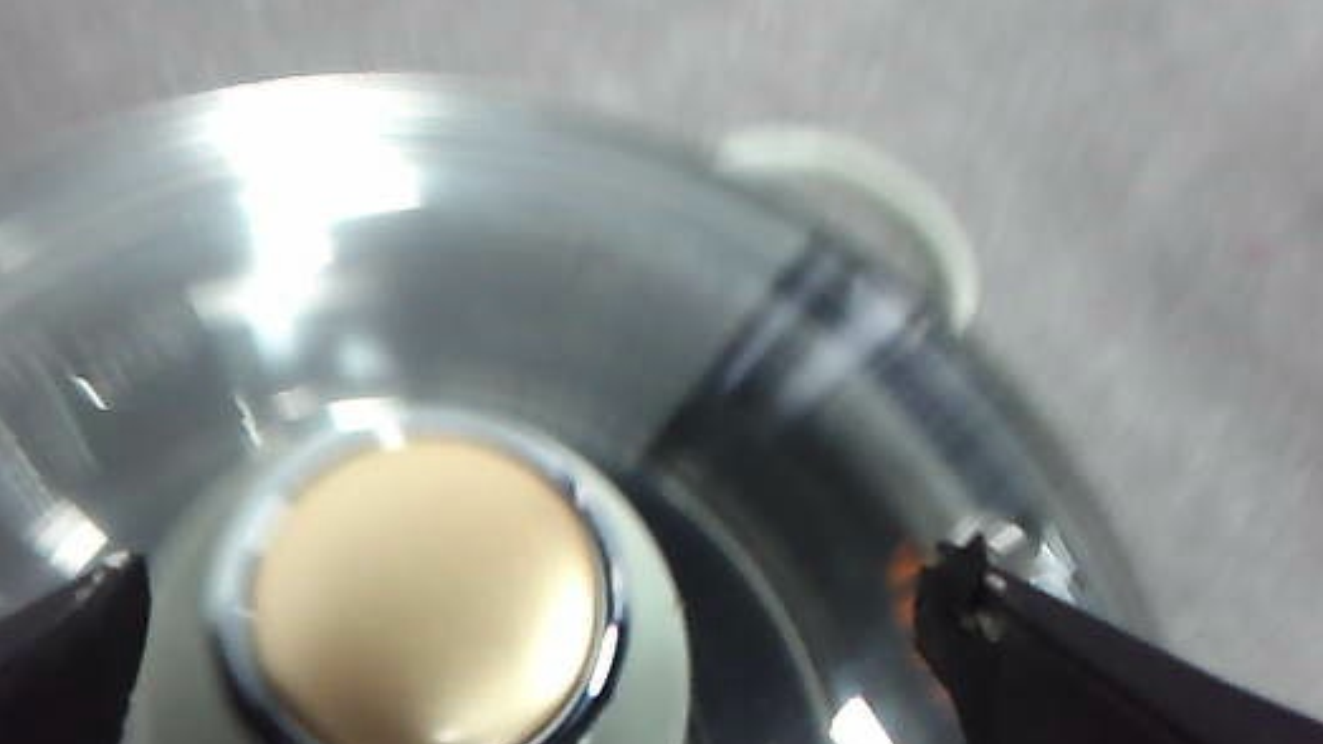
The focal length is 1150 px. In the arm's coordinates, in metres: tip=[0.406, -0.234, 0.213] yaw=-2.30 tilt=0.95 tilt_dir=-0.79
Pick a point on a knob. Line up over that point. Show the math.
Knob: pixel (426, 611)
Spot straight below the gripper: (535, 604)
Error right in the image ≈ -0.014 m
Error up in the image ≈ -0.001 m
Image right, in the arm's axes = (cos(yaw), sin(yaw)) = (cos(-2.30), sin(-2.30)) = (-0.666, -0.746)
Image up, in the arm's axes = (-sin(yaw), cos(yaw)) = (0.746, -0.666)
Move = error right × image right + error up × image up = -0.014 × (-0.666, -0.746) + (-0.001) × (0.746, -0.666) = (0.009, 0.011) m
Target = tip + move = (0.406, -0.234) + (0.009, 0.011) = (0.415, -0.223) m
Length of the move = √(0.009² + 0.011²) = 0.014 m
Lined up before the move (within 0.02 m)? 0.014 < 0.02, so yes
